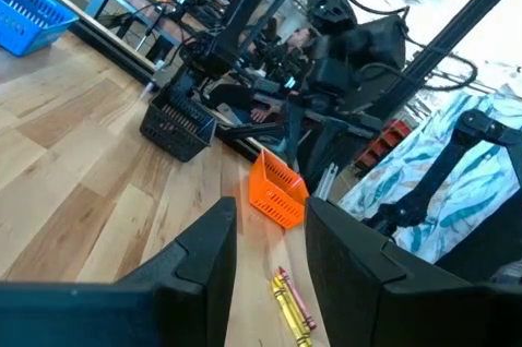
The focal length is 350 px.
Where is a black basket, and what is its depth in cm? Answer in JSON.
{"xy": [178, 124], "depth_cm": 52.6}
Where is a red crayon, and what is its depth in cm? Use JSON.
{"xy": [282, 272], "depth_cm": 48.6}
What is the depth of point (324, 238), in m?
0.084
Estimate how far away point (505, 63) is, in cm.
304.6
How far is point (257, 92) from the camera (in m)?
0.515
